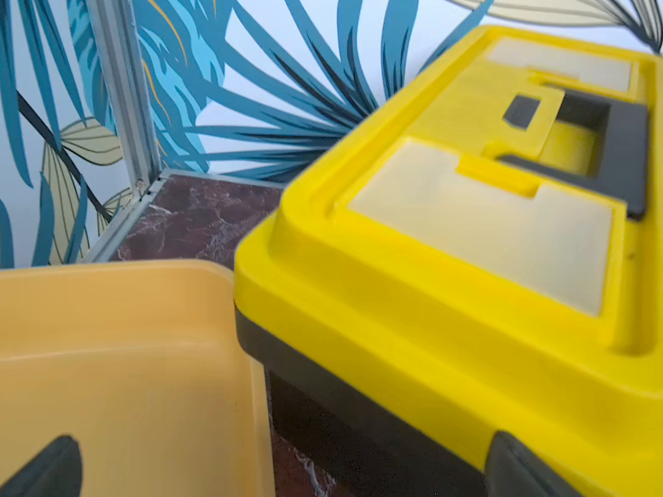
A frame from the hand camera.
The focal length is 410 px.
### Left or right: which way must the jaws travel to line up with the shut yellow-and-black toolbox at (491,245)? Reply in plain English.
The side of the gripper that the shut yellow-and-black toolbox at (491,245) is on is the right.

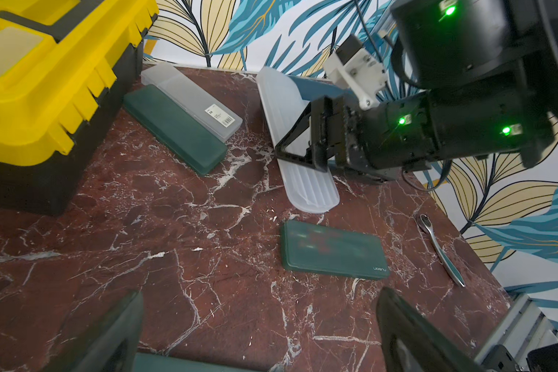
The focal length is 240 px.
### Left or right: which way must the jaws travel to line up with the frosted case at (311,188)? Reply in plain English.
The side of the gripper that the frosted case at (311,188) is on is the right.

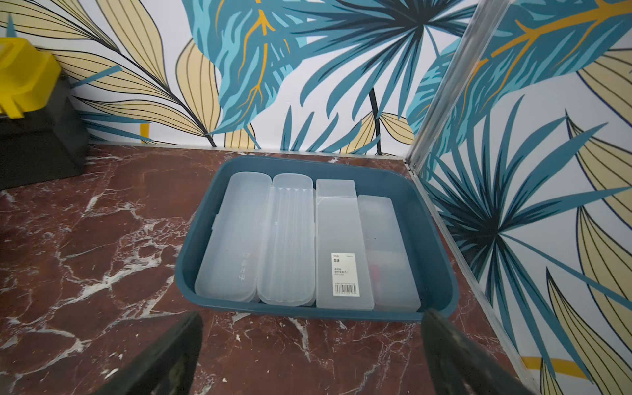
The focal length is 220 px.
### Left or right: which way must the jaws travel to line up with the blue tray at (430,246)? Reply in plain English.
The side of the gripper that the blue tray at (430,246) is on is the right.

